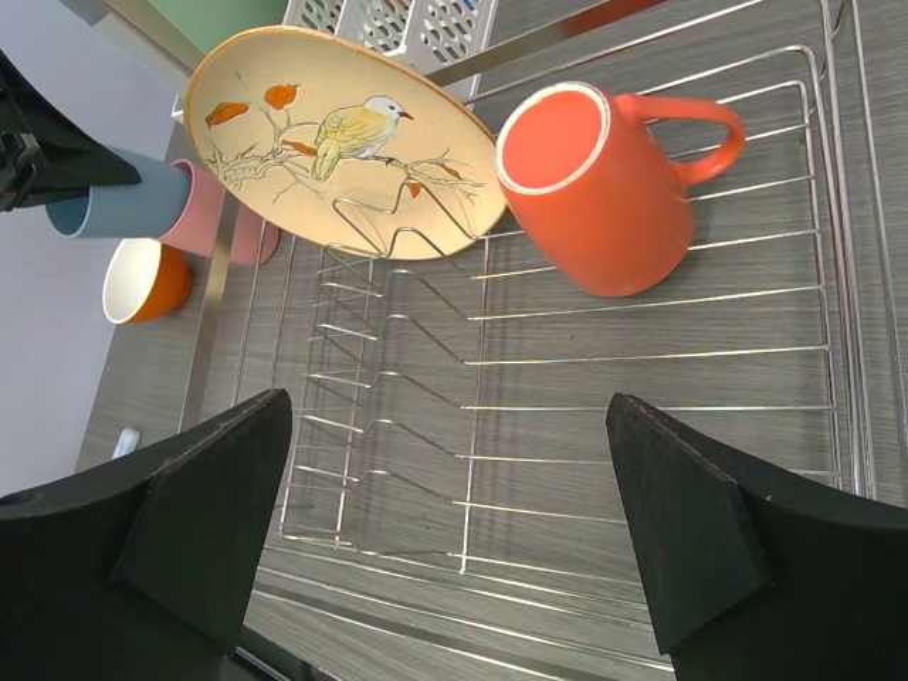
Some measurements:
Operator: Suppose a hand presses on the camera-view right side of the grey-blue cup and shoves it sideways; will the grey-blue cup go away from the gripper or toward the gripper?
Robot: Away from the gripper.
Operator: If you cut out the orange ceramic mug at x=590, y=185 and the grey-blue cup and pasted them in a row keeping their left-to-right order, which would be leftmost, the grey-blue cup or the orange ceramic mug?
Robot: The grey-blue cup.
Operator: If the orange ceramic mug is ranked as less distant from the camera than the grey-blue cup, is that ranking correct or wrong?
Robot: Correct.
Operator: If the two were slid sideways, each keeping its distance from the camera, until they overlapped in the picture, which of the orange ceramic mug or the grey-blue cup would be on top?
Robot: The orange ceramic mug.
